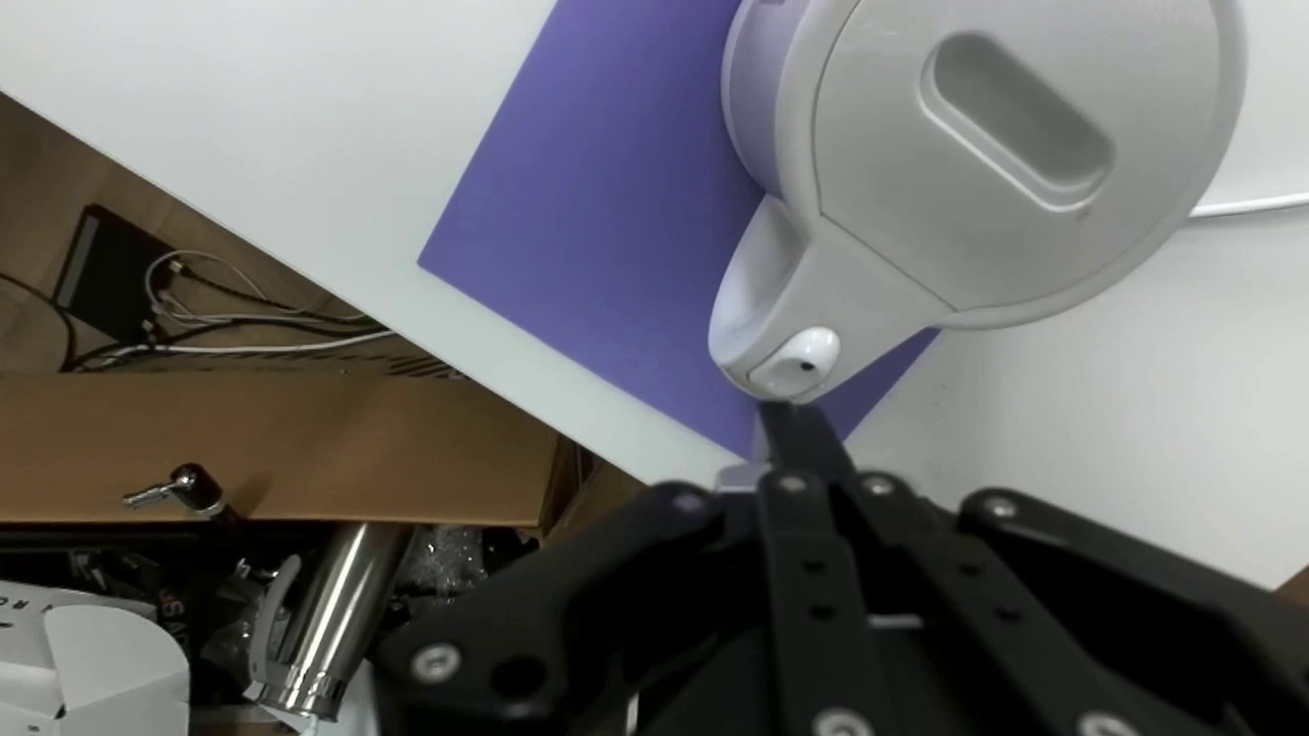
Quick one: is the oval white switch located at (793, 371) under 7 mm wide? Nope
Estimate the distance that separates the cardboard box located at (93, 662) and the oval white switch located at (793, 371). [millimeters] 836 mm
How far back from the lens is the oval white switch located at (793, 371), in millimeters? 244 mm
